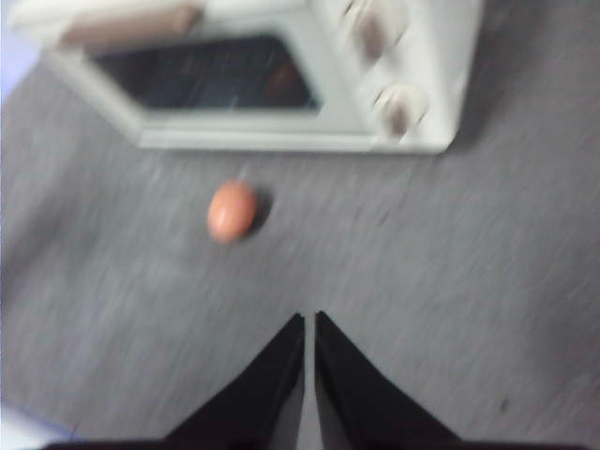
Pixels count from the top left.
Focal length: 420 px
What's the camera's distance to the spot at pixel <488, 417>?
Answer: 264 mm
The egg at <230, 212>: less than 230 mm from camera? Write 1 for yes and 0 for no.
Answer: 0
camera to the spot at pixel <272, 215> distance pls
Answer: 410 mm
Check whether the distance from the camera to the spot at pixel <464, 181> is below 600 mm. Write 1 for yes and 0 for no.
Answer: 1
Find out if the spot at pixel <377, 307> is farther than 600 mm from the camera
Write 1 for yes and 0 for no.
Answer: 0
